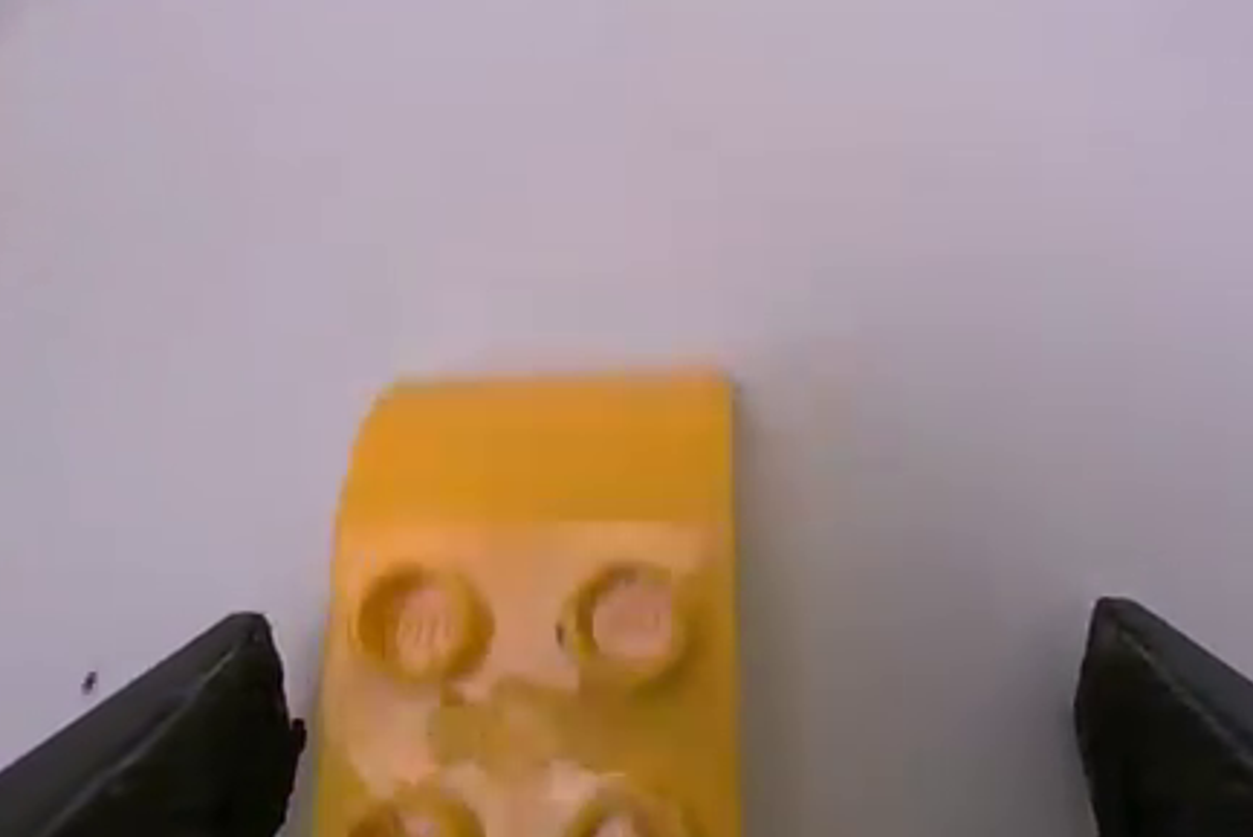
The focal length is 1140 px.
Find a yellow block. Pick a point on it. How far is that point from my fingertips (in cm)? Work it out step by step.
Where the fingertips would meet: pixel (683, 673), depth ≈ 9.5 cm
Yellow block: pixel (528, 699), depth ≈ 8.3 cm
Forward = object depth - fingertip depth = 8.3 - 9.5 = -1.2 cm
Right of the fingertips ≈ -1.1 cm
Down from the fingertips ≈ -0.2 cm
Straight-line distance = √(forward² + right² + down²) = √((-1.2)² + (-1.1)² + (-0.2)²) = 1.6 cm
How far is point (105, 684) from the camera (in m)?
0.106
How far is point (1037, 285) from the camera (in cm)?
11.3
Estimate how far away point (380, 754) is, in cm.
8.3
